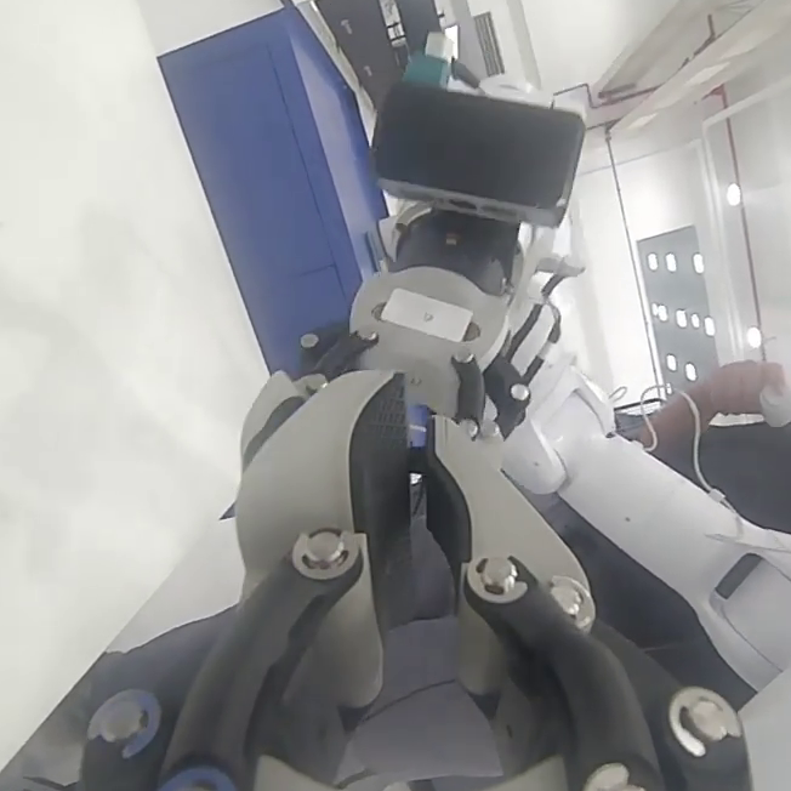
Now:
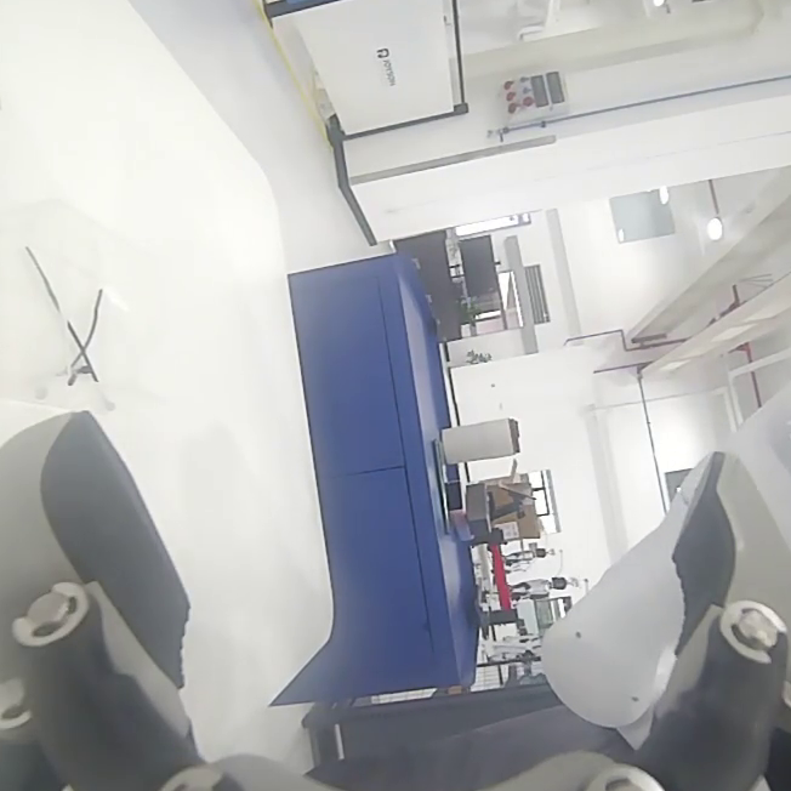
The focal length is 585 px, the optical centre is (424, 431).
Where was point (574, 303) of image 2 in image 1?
[532, 57]
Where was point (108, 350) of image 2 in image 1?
out of view
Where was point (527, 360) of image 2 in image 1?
hidden
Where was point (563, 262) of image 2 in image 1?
[517, 5]
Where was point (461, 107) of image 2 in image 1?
out of view
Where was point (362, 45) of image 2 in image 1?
out of view
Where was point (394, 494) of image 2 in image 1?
[326, 295]
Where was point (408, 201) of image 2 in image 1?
out of view
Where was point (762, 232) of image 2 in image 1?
out of view
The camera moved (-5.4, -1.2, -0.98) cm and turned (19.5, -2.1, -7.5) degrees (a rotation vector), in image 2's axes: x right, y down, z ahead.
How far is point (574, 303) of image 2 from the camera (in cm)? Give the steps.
Same point in image 1: (532, 57)
Lens distortion: too large to triangulate
Estimated depth: about 735.4 cm
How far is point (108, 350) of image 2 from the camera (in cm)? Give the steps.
Same point in image 1: out of view, so can't triangulate
Estimated depth: about 36.2 cm
